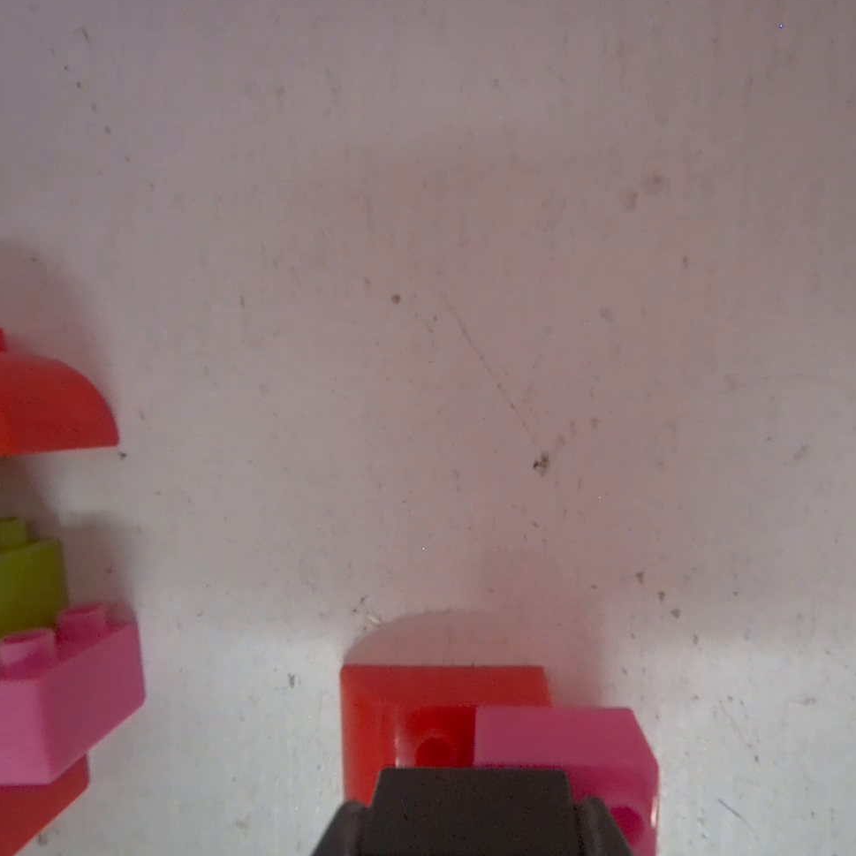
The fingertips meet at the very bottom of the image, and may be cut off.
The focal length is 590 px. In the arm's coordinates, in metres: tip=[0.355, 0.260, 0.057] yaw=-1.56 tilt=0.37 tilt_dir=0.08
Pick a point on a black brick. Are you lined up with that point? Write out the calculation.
Black brick: at (471, 848)
Where the gripper would land: (482, 833)
Gap right in the image ≈ -0.001 m
Gap up in the image ≈ 0.010 m (as if seen from straight overhead; perspective puts the point's pixel below the landing spot)
Image right, in the arm's axes = (cos(yaw), sin(yaw)) = (cos(-1.56), sin(-1.56)) = (0.011, -1.000)
Image up, in the arm's axes = (-sin(yaw), cos(yaw)) = (1.000, 0.011)
Move = gap right * image right + gap up * image up = -0.001 * (0.011, -1.000) + 0.010 * (1.000, 0.011) = (0.010, 0.001) m
Goal = tip + move = (0.355, 0.260) + (0.010, 0.001) = (0.365, 0.261) m
Distance to move = sqrt(0.010^2 + 0.001^2) = 0.010 m
Lined up (within 0.02 m)? 0.010 < 0.02, so yes
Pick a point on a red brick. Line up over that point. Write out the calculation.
Red brick: at (438, 685)
Where the gripper would land: (482, 833)
Gap right in the image ≈ -0.011 m
Gap up in the image ≈ 0.008 m
Image right, in the arm's axes = (cos(yaw), sin(yaw)) = (cos(-1.56), sin(-1.56)) = (0.011, -1.000)
Image up, in the arm's axes = (-sin(yaw), cos(yaw)) = (1.000, 0.011)
Move = gap right * image right + gap up * image up = -0.011 * (0.011, -1.000) + 0.008 * (1.000, 0.011) = (0.008, 0.011) m
Goal = tip + move = (0.355, 0.260) + (0.008, 0.011) = (0.363, 0.271) m
Distance to move = sqrt(0.008^2 + 0.011^2) = 0.014 m
Lined up already (within 0.02 m)? 0.014 < 0.02, so yes
